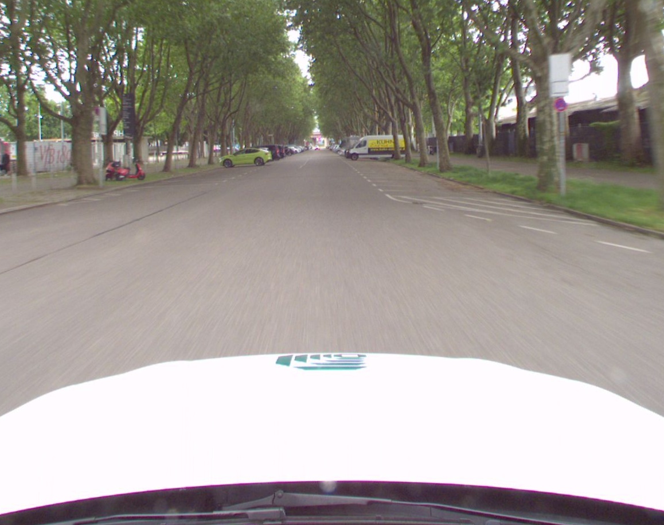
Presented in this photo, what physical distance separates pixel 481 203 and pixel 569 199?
232 cm

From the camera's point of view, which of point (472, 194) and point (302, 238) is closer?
point (302, 238)

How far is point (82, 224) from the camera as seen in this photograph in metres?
12.3

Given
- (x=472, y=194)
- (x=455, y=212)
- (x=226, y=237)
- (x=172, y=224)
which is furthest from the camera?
(x=472, y=194)

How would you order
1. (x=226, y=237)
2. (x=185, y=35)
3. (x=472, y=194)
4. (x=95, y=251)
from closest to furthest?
1. (x=95, y=251)
2. (x=226, y=237)
3. (x=472, y=194)
4. (x=185, y=35)

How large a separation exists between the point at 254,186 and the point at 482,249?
15286 millimetres

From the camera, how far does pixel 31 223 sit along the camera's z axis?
42.8ft

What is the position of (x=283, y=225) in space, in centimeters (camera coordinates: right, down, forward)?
(-98, -74, 1103)

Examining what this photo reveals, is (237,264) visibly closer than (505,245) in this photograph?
Yes

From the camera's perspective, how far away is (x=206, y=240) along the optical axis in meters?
9.60

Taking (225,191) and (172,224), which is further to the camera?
(225,191)

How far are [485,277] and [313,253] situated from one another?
2.48 meters

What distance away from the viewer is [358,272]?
6.99 meters

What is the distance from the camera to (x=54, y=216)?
1449cm

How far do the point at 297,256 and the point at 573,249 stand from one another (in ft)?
13.6

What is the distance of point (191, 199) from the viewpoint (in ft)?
57.9

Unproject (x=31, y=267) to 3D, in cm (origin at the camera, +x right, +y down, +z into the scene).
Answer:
(-413, 6, 767)

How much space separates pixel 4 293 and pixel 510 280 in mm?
5651

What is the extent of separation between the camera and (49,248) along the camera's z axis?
30.4 feet

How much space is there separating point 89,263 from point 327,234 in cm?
384

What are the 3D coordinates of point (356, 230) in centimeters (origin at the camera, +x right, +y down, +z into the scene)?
(42, -58, 1018)

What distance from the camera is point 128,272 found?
7.19m

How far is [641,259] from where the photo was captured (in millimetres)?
7848
